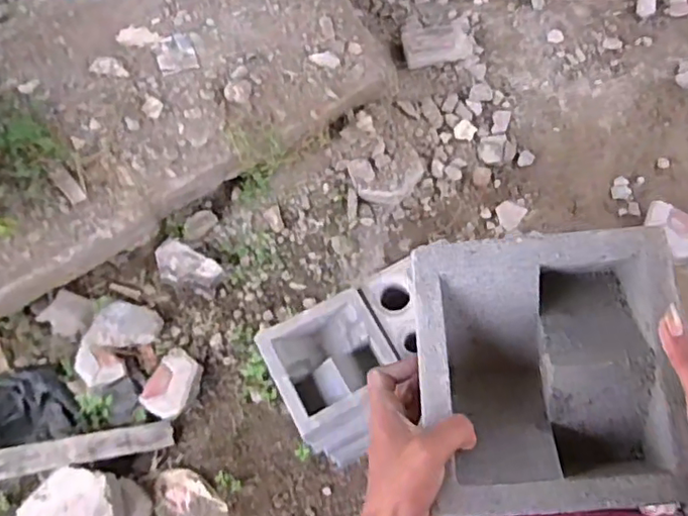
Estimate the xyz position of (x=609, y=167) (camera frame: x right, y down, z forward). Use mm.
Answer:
(787, -269, 1712)

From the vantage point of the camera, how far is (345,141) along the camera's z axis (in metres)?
1.75

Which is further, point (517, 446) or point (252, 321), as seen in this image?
point (252, 321)

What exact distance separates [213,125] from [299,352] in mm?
700

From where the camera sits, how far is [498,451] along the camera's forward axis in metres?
0.45

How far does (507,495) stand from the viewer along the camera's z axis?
429 mm

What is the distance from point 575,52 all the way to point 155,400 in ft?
5.16

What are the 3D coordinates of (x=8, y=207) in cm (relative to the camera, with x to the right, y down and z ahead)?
(-70.8, -11.1, 143.5)

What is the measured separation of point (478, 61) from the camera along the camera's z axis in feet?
6.14

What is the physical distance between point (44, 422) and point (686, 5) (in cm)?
219.9

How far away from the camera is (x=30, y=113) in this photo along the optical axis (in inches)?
58.74

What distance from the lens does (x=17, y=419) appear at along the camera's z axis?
1.60m

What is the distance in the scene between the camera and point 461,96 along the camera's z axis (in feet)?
6.06

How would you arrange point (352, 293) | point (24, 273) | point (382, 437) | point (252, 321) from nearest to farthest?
point (382, 437) < point (352, 293) < point (24, 273) < point (252, 321)

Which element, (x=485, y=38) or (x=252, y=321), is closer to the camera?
(x=252, y=321)

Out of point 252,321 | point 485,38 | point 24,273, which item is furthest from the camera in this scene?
point 485,38

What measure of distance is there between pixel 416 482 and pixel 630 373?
176 mm

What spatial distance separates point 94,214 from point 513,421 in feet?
4.14

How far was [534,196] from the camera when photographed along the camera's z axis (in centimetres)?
171.6

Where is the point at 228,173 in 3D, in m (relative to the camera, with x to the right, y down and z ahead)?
(-0.287, -0.222, 1.642)

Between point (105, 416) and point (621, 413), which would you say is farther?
point (105, 416)

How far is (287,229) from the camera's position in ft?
5.75

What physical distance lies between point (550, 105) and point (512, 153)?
8.57 inches
